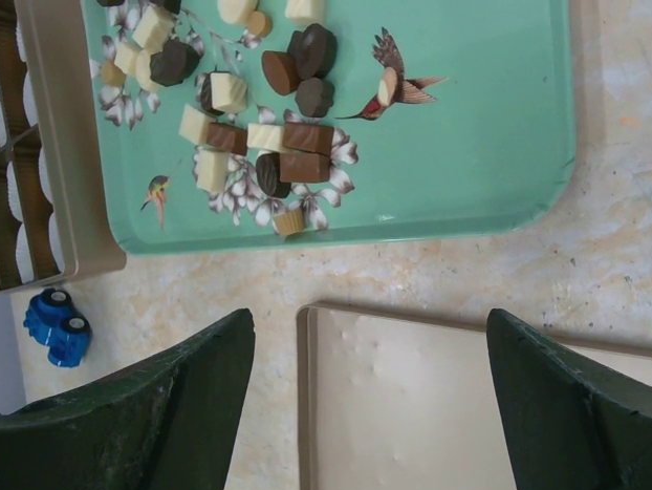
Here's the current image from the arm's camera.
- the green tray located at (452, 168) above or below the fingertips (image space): above
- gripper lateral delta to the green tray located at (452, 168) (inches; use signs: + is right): 1.9
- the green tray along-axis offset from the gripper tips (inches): 5.7
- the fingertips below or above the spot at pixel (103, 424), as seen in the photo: above
